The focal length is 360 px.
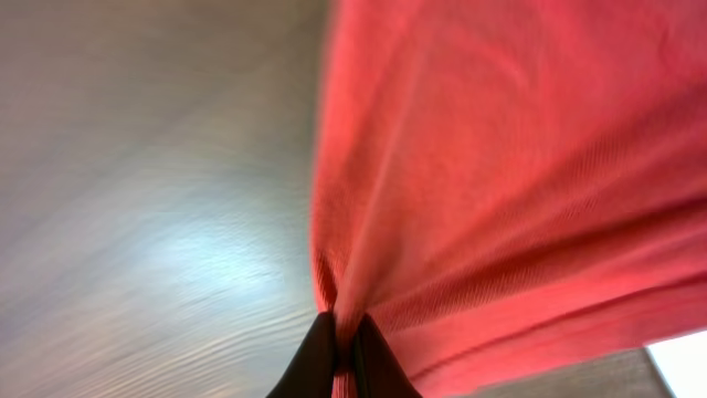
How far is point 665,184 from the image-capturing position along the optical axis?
131mm

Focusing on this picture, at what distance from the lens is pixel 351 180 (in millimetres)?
164

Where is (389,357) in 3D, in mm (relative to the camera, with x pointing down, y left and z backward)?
(30, -7, -68)

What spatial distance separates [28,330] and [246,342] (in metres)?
0.175

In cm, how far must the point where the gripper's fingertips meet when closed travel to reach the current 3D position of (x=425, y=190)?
7.8

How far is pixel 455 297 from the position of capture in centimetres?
15.0

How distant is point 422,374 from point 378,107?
0.122 m

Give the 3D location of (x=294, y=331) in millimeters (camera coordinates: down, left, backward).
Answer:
(68, 29, -184)

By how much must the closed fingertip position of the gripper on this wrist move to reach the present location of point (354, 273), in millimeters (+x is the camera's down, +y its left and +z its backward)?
(-1, -2, -68)

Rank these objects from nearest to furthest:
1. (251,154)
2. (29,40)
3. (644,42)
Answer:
(644,42) → (251,154) → (29,40)

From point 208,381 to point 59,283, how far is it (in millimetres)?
123

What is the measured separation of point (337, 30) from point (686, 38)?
129mm

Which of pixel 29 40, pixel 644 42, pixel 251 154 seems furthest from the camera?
pixel 29 40

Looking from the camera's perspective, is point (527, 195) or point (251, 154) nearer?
point (527, 195)

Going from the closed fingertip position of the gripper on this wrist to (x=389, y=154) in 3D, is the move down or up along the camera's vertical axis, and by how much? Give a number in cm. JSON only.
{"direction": "up", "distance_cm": 5.4}

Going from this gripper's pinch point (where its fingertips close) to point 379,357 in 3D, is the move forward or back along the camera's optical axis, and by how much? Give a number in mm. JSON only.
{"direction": "back", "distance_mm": 27}

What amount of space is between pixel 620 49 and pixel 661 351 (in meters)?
0.115

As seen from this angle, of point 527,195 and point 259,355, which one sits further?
point 259,355

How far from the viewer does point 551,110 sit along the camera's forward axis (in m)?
0.140

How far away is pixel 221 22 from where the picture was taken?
0.585ft

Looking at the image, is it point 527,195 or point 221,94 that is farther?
point 221,94

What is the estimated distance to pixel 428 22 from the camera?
5.91 inches

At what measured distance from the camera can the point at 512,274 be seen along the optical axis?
0.145 m

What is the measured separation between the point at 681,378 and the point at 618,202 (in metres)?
0.069

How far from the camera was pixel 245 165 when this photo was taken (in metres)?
0.182

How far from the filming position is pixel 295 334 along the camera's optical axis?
0.184 metres

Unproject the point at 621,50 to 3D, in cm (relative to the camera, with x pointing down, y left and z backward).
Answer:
(-5.5, -10.0, -13.1)
